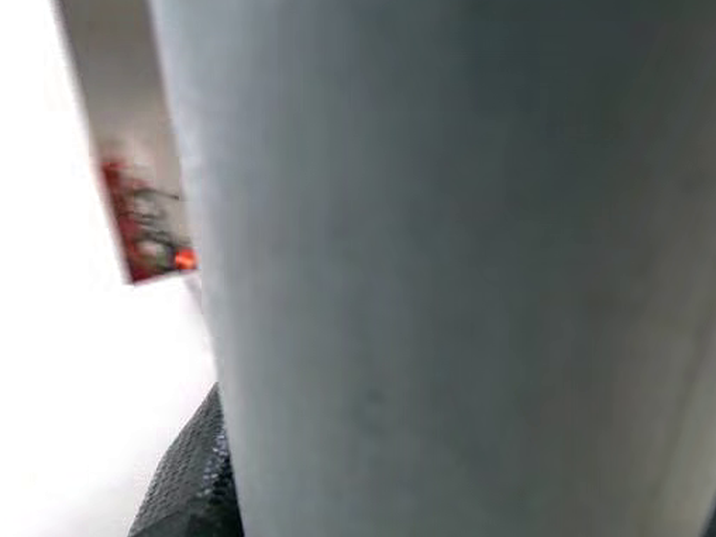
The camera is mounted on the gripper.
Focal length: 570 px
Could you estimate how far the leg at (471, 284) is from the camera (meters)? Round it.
0.05
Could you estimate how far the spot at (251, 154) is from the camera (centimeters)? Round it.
5
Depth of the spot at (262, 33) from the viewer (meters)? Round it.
0.04
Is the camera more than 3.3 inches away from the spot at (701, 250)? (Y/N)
N.
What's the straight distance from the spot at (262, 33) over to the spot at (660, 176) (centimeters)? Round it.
3
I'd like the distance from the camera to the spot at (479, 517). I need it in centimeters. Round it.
6
